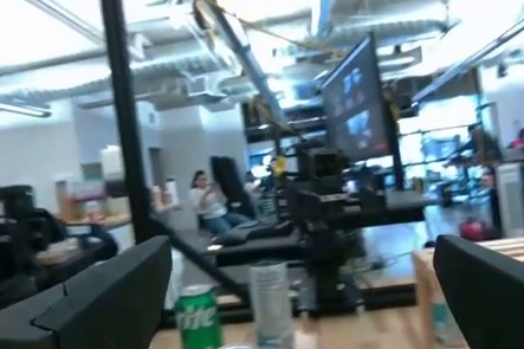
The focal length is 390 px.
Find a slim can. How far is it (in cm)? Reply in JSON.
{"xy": [267, 282], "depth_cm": 56.8}
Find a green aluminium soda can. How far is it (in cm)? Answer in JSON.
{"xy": [199, 327], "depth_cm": 58.6}
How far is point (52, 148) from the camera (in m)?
4.824
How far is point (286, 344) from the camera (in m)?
0.575
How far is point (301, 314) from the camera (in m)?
0.748
